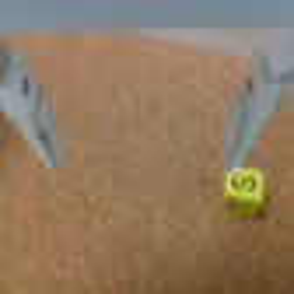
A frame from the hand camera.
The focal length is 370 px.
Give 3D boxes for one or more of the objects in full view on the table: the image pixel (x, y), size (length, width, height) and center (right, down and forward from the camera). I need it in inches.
yellow letter cube: [243, 187], [1.9, 1.9, 1.4], [3.8, 1.6, 14.2] in

